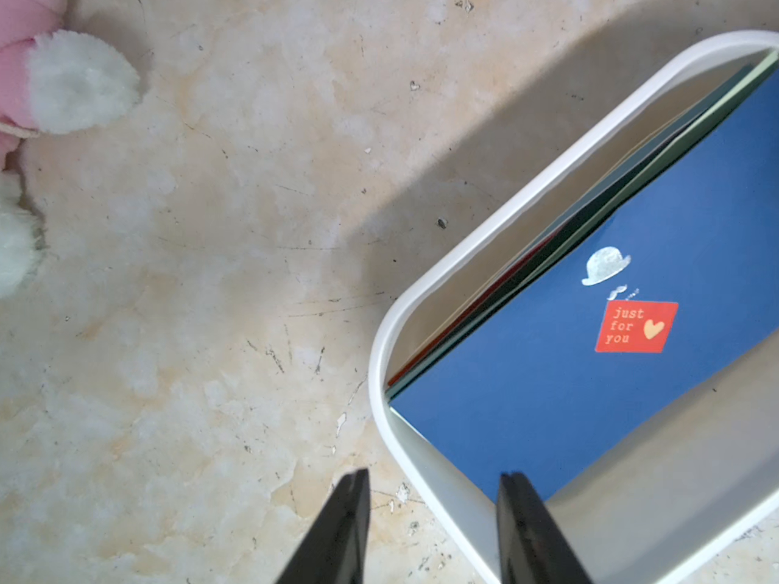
Query: 0.06 metres of clearance, enough for the little square red sticker? Yes or no?
Result: Yes.
Query: how far away is the navy envelope from the camera in this shot
[meters] A rough figure will do.
Result: 0.19 metres.
